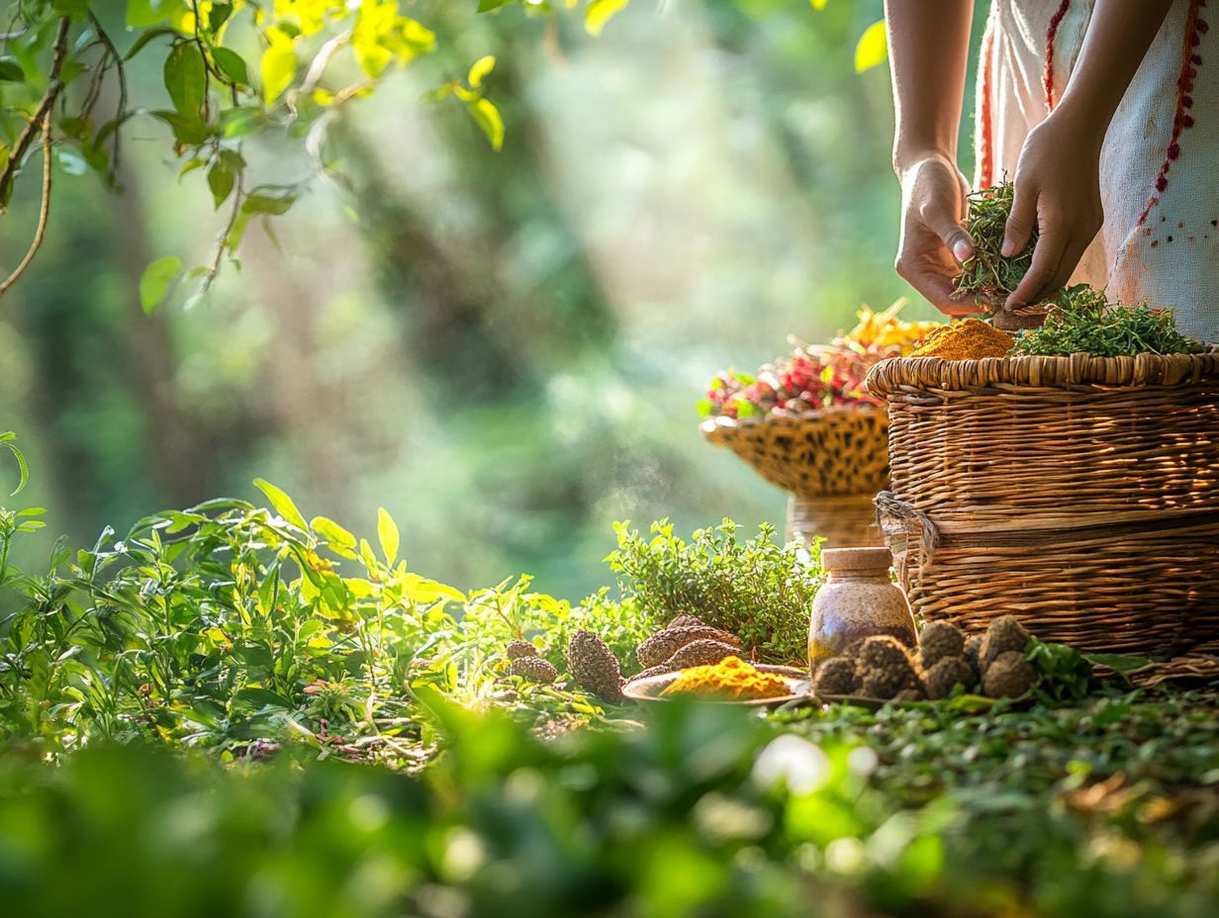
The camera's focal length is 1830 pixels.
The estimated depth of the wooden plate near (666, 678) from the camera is 1.8 metres.
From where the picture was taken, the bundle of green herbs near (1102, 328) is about 1.9 metres away.
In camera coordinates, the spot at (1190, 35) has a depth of 2.1 metres.
